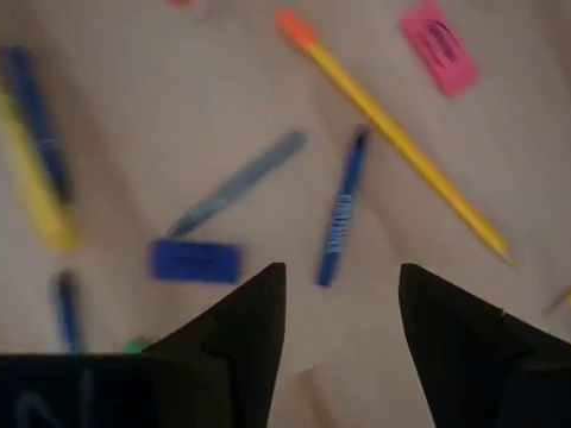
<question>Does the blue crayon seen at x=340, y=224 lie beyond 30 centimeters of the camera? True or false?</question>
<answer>False.</answer>
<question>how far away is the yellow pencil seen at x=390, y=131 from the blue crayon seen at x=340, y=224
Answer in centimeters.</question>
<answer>Straight line: 5.6 centimeters.</answer>
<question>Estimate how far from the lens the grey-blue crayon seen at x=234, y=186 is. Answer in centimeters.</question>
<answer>Estimated at 20.9 centimeters.</answer>
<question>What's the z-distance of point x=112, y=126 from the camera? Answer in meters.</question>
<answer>0.219 meters.</answer>
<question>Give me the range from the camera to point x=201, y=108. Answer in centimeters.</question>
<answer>I'd say 21.5 centimeters.</answer>
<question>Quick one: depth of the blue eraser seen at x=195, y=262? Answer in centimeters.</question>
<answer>Depth: 20.9 centimeters.</answer>
